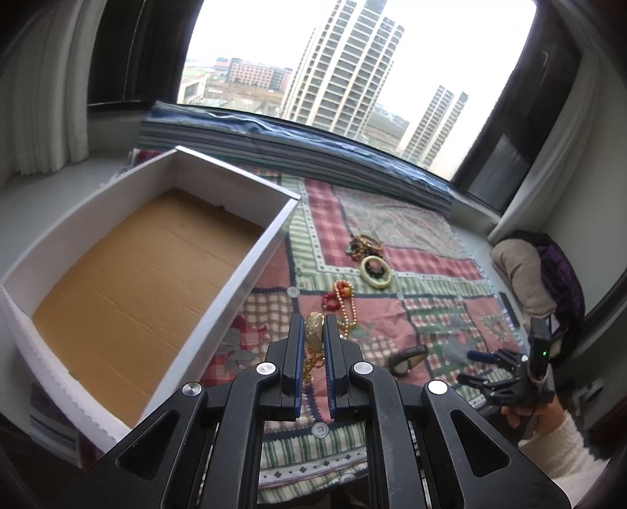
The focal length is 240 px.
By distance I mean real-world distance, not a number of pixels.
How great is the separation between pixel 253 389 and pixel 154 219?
1.552ft

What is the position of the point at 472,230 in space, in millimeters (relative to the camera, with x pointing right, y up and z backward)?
(865, 154, -1088)

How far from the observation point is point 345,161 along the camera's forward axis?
733 mm

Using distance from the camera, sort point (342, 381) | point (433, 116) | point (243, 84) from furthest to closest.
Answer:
point (433, 116), point (243, 84), point (342, 381)

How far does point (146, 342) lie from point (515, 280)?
1.205m

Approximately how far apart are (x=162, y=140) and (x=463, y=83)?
1177 millimetres

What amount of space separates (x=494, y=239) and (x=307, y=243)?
117.4cm

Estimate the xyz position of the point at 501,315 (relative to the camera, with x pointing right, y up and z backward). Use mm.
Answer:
(623, -184, -598)

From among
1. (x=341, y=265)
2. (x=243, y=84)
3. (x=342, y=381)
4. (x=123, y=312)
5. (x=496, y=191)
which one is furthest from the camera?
(x=496, y=191)

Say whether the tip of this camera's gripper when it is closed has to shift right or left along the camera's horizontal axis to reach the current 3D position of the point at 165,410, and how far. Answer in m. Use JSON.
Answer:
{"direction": "left", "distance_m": 0.040}

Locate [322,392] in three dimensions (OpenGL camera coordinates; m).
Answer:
(0.016, -0.191, -0.310)

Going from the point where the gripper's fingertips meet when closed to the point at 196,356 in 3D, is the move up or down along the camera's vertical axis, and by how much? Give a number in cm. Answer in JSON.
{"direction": "down", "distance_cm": 6.0}

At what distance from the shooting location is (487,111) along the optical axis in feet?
2.541

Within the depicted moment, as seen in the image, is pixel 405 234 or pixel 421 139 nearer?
pixel 405 234

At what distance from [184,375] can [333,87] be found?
2.955ft

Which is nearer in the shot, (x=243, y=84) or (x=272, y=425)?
(x=272, y=425)

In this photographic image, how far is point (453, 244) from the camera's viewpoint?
0.811 metres

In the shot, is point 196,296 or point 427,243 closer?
point 196,296

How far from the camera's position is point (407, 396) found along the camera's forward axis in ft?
0.205

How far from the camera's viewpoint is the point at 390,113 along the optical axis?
0.789 m

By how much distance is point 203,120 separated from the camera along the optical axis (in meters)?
0.577

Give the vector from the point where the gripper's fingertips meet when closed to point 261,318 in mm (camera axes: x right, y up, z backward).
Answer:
(-78, -57, -235)

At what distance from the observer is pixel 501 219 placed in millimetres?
1051

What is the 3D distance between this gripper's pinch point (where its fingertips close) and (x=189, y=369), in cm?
15.1

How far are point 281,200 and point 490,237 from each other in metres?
1.237

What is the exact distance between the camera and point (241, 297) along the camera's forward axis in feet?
1.129

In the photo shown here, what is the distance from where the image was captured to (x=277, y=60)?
59.7cm
